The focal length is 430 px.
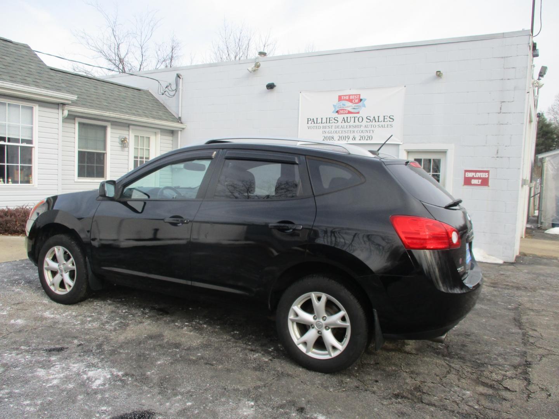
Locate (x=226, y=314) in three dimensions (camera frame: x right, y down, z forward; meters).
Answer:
(-0.54, 1.08, 4.41)

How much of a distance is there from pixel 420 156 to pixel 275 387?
7558 millimetres

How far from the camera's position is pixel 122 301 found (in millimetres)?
4660

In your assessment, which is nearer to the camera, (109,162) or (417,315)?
(417,315)

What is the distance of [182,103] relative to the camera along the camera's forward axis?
40.6 ft

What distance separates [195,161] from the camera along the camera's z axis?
3912 millimetres

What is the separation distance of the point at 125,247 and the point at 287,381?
1966mm

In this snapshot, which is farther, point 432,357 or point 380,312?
point 432,357

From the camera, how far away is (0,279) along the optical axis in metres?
5.44

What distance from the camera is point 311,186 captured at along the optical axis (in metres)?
3.30

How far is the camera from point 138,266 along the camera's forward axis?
393cm

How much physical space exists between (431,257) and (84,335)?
296 centimetres

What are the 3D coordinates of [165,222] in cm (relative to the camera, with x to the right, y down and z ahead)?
(-101, 11, 377)

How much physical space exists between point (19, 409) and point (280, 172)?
2.36 meters

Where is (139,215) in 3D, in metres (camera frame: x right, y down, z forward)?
(-1.29, 0.06, 3.95)

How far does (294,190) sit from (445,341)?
206cm

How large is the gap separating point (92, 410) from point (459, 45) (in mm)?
9105

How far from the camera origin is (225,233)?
347 centimetres

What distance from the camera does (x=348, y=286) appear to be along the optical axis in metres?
3.07

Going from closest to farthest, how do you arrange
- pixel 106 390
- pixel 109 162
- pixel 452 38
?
pixel 106 390
pixel 452 38
pixel 109 162

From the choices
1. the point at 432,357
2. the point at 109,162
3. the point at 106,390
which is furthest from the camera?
the point at 109,162

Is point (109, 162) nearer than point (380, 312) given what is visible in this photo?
No

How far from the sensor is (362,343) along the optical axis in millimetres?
3000
